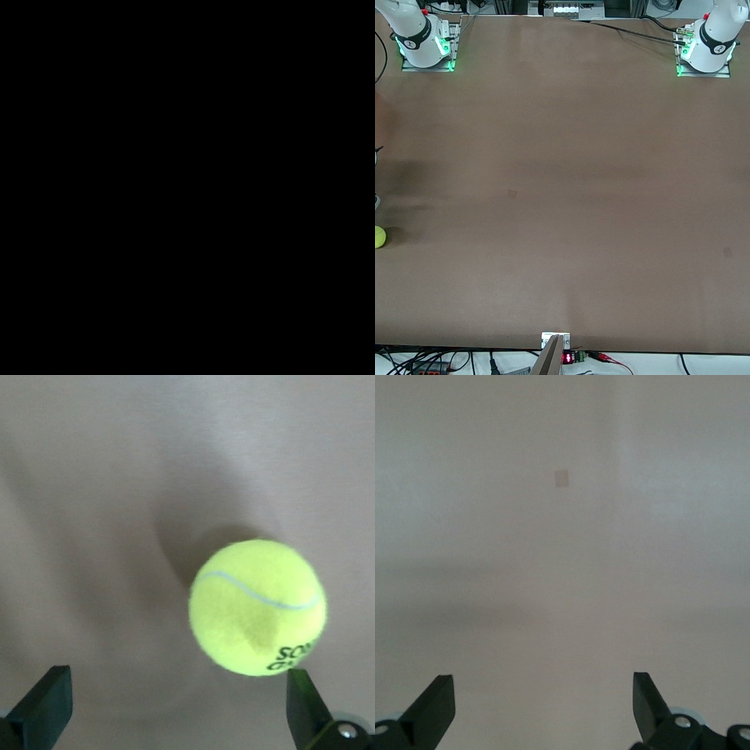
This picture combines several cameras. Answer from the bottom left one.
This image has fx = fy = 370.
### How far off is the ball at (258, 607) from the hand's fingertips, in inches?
1.8

